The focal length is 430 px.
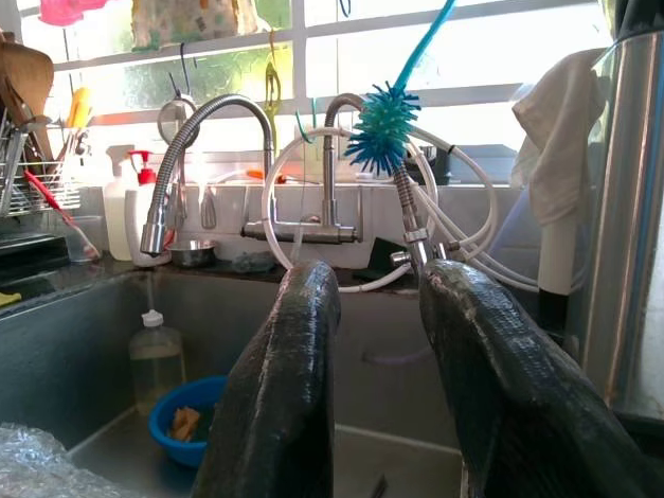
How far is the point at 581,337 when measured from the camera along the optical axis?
0.29m

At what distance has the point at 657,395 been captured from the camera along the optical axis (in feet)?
0.84

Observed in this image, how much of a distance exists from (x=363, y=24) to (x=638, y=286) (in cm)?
50.1

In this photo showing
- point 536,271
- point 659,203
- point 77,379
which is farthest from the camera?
point 77,379

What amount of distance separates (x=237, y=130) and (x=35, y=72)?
0.32 meters

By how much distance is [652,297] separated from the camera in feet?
0.81

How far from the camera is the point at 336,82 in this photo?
635 mm

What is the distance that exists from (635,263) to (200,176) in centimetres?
64.1

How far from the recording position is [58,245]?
0.83 metres

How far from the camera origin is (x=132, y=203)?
694 millimetres

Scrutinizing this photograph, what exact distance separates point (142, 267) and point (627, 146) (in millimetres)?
688

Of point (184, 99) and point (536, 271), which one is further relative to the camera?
point (184, 99)

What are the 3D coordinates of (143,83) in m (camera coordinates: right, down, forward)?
(-0.339, -0.298, 0.755)

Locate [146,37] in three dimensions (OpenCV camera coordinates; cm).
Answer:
(-32.1, -36.6, 72.6)

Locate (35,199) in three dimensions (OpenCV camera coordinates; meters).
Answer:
(-0.512, -0.085, 0.727)

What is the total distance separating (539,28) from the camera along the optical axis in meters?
0.53

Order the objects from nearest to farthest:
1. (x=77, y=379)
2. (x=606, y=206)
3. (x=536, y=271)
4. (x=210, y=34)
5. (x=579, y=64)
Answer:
(x=606, y=206) → (x=579, y=64) → (x=536, y=271) → (x=77, y=379) → (x=210, y=34)

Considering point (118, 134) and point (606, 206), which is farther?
point (118, 134)

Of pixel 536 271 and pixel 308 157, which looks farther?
pixel 308 157

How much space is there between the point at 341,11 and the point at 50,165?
0.57 metres

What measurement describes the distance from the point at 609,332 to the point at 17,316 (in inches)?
24.65

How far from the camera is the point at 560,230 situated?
1.366ft

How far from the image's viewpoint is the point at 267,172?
2.067 feet
